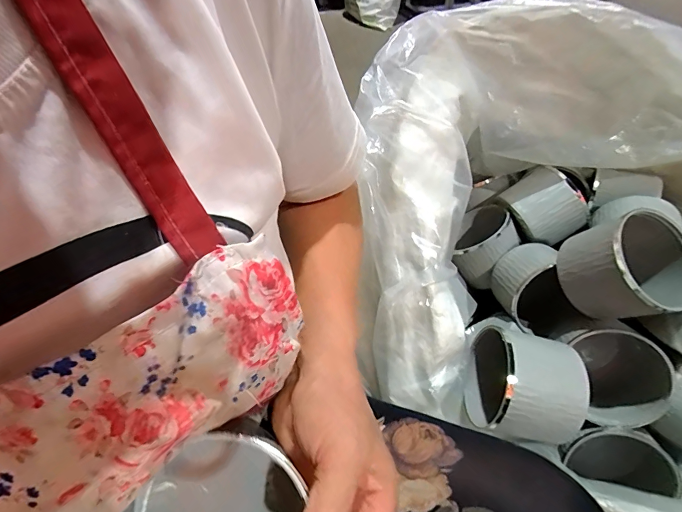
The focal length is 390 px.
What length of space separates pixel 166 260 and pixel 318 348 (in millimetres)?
118

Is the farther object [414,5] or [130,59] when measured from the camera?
[414,5]

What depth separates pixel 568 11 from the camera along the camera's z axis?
46.3cm

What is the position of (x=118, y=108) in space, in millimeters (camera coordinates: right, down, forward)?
(-81, -53, 140)

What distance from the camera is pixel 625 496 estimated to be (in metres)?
0.337

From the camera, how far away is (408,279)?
0.430 m

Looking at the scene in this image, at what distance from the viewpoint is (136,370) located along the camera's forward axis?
14.0 cm

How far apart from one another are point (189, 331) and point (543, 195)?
1.732 ft

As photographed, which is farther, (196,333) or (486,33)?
(486,33)

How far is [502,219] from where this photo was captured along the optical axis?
583mm

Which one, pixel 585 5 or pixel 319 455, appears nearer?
pixel 319 455

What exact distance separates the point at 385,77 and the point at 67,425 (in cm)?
44.9

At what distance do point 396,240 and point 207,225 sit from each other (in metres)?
0.288

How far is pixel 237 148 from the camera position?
18.2cm

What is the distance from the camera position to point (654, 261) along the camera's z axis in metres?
0.442

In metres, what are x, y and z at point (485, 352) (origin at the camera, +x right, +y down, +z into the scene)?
(0.163, 0.109, 0.450)

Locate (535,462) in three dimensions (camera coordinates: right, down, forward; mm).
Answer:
(154, 164, 316)

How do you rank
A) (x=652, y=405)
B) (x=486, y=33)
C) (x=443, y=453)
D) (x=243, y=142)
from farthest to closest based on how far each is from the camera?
1. (x=486, y=33)
2. (x=652, y=405)
3. (x=443, y=453)
4. (x=243, y=142)

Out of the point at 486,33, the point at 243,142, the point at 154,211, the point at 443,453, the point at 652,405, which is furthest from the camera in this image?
the point at 486,33

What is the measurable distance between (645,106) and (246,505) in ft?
2.119

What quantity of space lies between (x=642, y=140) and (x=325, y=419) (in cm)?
56.6

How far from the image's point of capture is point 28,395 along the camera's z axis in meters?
0.116

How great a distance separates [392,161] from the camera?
0.418 meters
